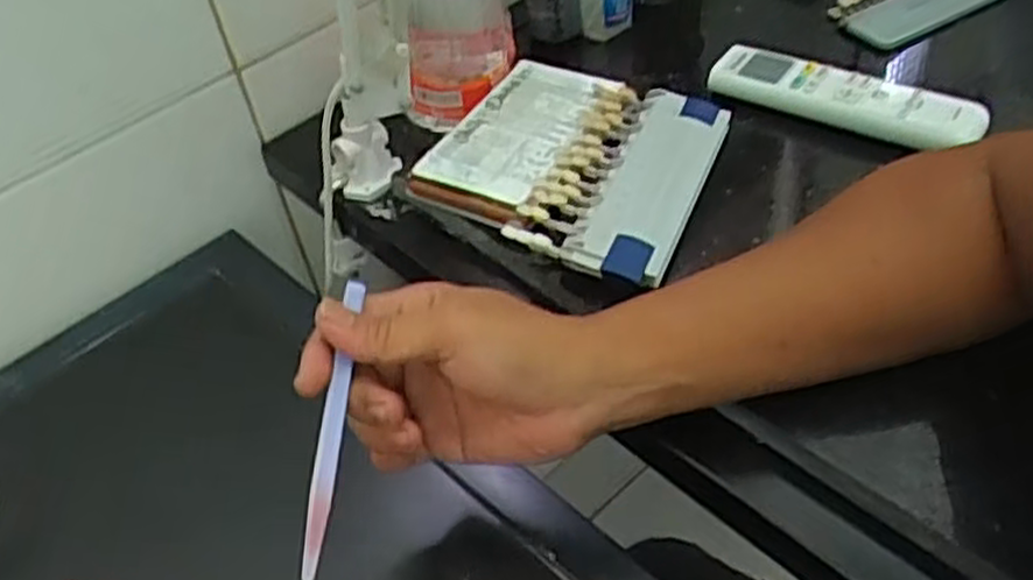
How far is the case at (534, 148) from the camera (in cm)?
59.7
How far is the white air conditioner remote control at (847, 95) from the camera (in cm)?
61.9
